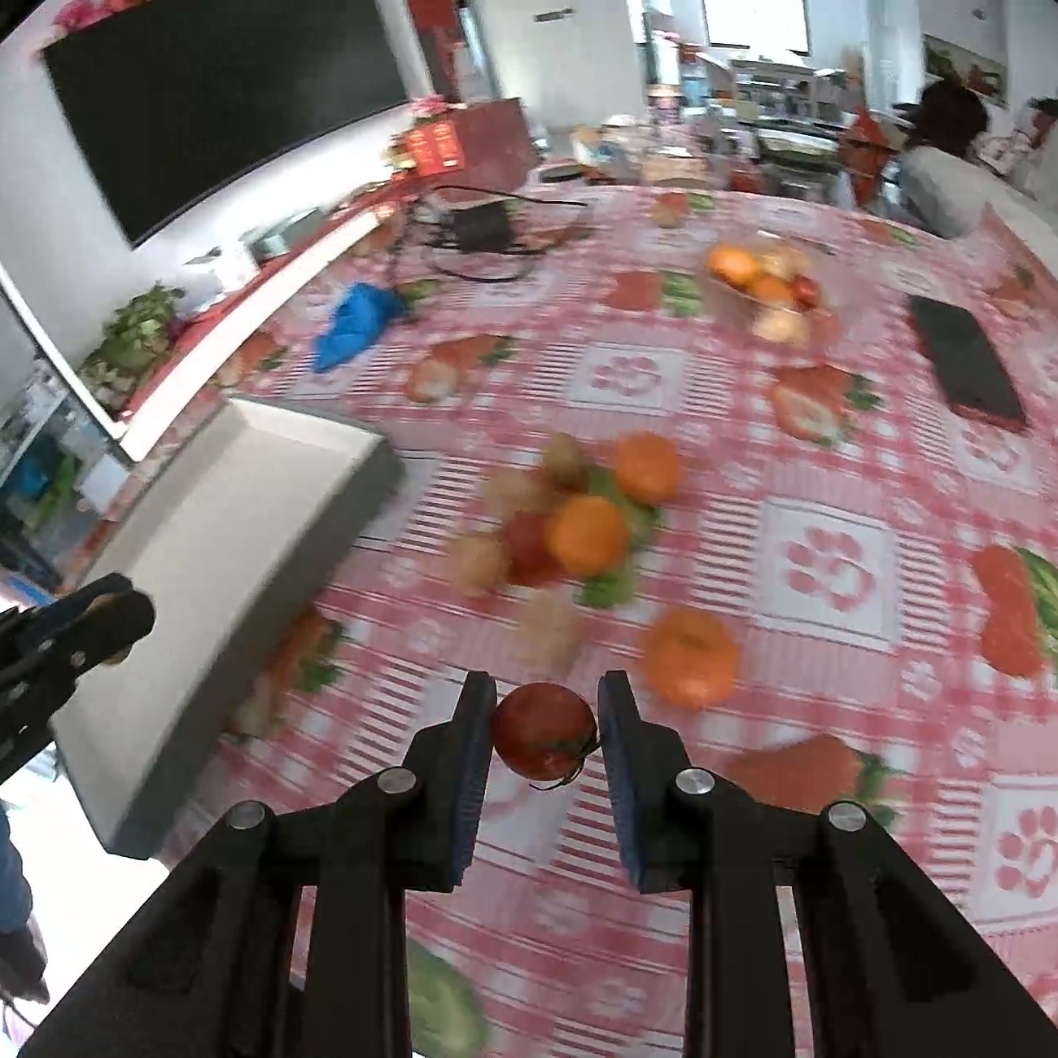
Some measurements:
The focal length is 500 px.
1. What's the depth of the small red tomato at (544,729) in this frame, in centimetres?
11
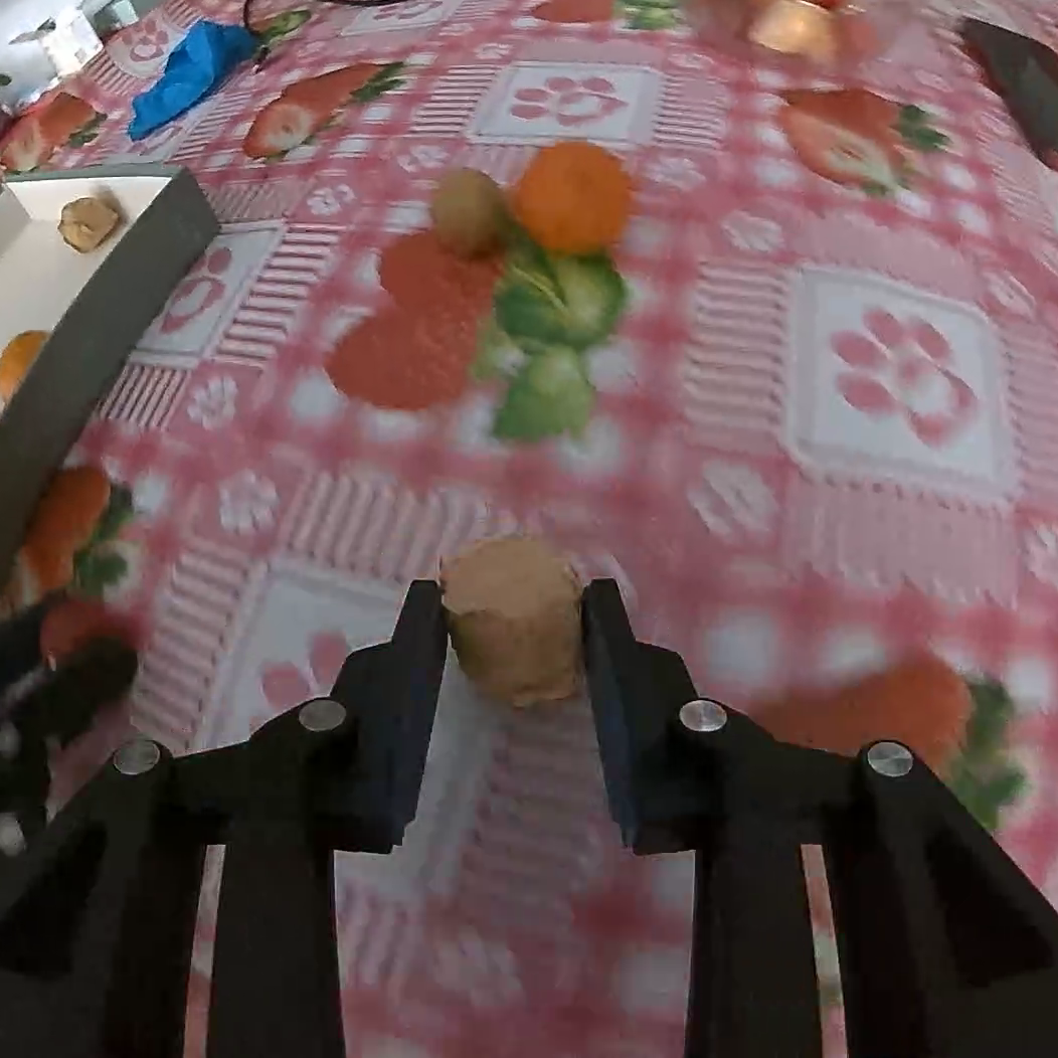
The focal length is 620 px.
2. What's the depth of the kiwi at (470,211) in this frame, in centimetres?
18
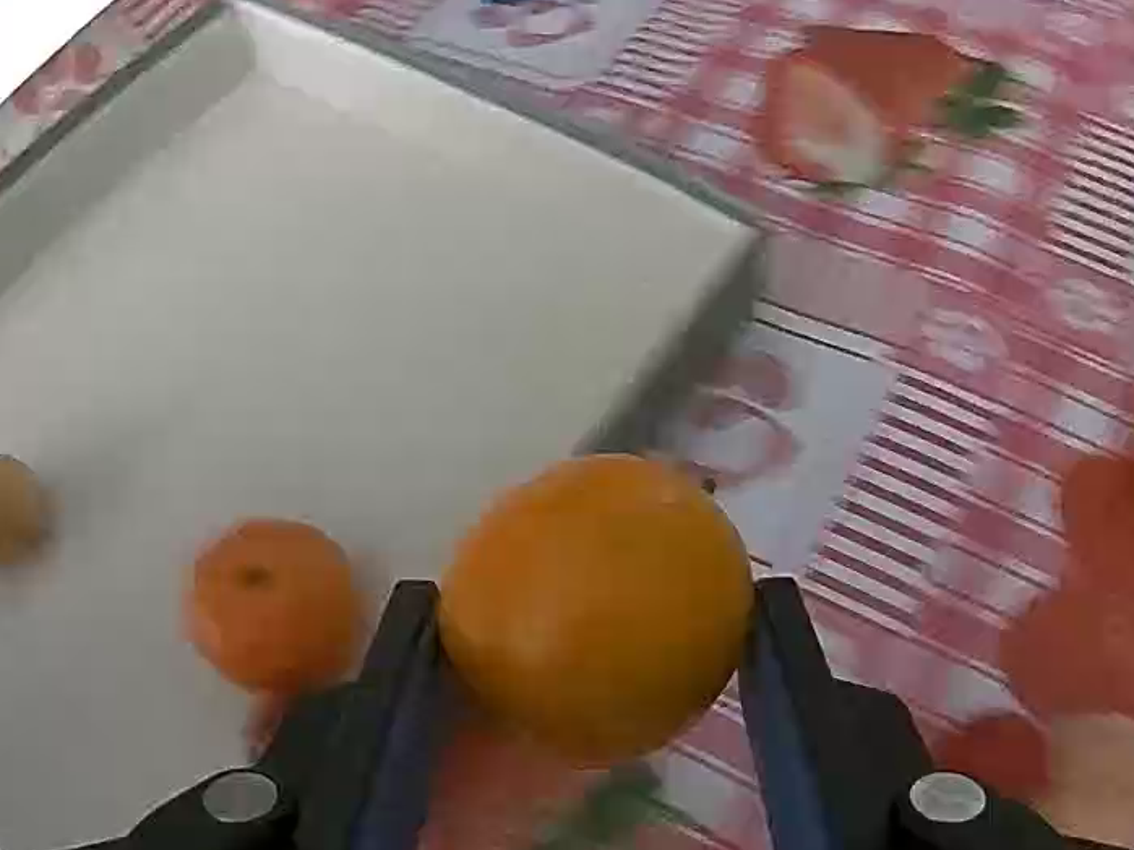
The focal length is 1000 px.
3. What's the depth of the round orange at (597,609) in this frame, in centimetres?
10
